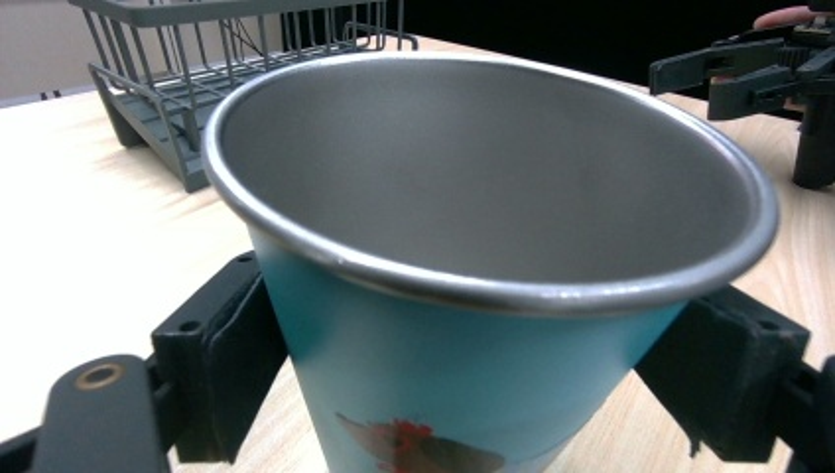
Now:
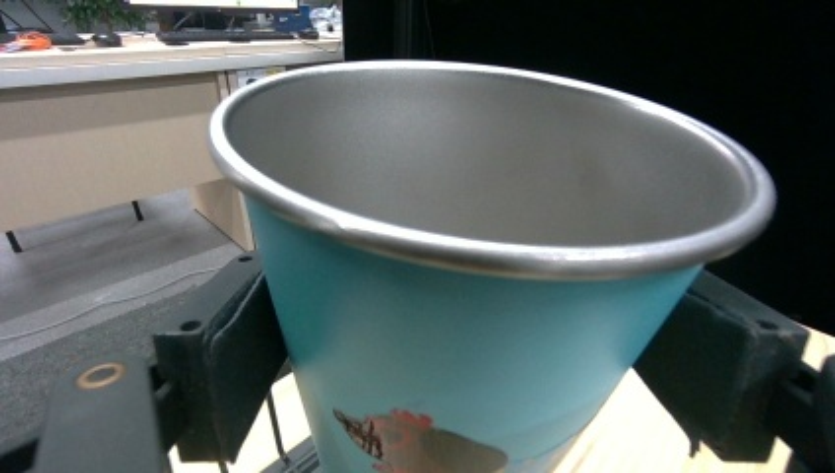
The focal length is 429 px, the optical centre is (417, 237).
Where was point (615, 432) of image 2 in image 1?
hidden
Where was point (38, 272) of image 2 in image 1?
out of view
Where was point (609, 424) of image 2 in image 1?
hidden
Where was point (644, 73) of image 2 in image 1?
out of view
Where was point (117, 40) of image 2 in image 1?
out of view
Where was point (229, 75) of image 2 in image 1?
out of view
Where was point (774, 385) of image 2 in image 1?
on the gripper
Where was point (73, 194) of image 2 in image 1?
out of view
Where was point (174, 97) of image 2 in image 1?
out of view
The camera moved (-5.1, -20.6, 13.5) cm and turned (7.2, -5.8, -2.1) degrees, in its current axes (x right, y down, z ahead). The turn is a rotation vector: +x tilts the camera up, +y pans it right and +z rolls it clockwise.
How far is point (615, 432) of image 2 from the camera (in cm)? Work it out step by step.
Same point in image 1: hidden, so can't triangulate
Depth ~ 29.3 cm
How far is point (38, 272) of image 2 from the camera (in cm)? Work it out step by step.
Same point in image 1: out of view, so can't triangulate
Depth ~ 152.7 cm
